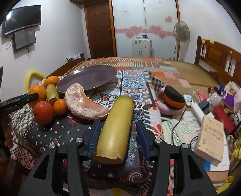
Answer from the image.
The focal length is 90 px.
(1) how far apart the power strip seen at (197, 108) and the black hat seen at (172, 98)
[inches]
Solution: 6.4 inches
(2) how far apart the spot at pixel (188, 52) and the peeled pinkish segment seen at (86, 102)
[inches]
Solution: 80.0 inches
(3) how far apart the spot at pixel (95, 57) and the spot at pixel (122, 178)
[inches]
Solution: 120.3 inches
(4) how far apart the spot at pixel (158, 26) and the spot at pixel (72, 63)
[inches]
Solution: 73.4 inches
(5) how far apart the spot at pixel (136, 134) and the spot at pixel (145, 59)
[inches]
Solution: 46.6 inches
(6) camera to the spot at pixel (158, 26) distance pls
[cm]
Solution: 138.5 centimeters
